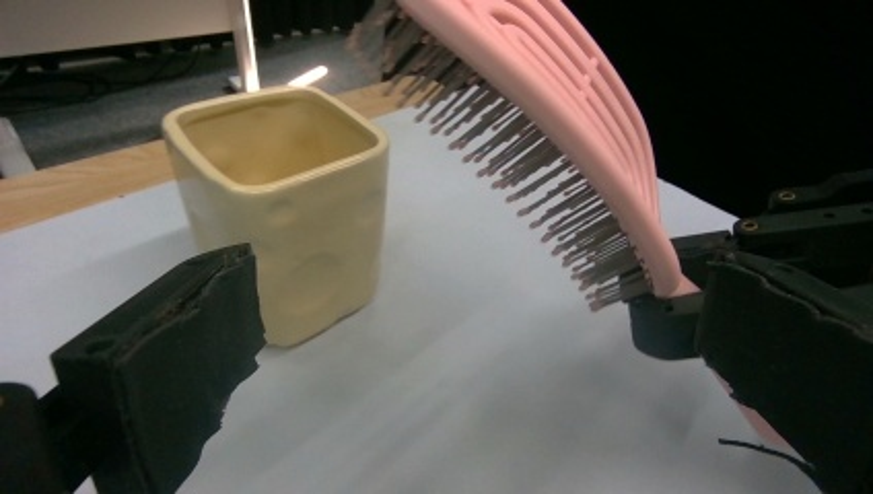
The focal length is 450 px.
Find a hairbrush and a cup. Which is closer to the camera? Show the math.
Hairbrush: at (499, 62), depth ≈ 9.2 cm
Cup: at (281, 157), depth ≈ 25.6 cm
Depths: 9.2 < 25.6
Answer: hairbrush
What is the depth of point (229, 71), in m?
1.826
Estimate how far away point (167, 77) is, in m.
1.723
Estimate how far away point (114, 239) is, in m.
0.289
